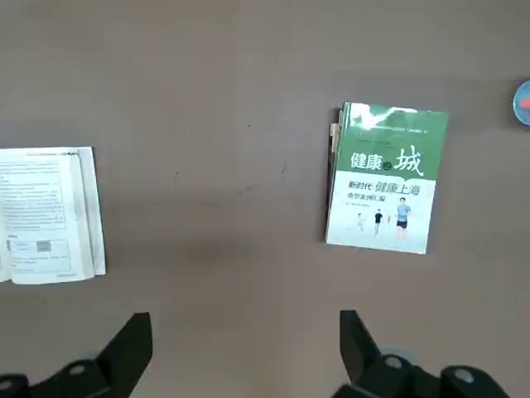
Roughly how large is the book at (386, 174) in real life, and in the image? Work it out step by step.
True size ≈ 23.9 cm
Edge pixels: (378, 248), (394, 106)
Apparent size = √((394 - 378)² + (248 - 106)²) = 143 px
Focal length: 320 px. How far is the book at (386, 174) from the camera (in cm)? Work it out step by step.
Distance = focal length × true size / apparent size = 320 × 23.9 / 143 = 53.5 cm
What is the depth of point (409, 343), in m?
0.618
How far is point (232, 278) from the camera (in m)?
0.604
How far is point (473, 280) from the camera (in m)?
0.599
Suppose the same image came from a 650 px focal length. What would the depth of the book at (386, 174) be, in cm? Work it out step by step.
Distance = focal length × true size / apparent size = 650 × 23.9 / 143 = 108.6 cm
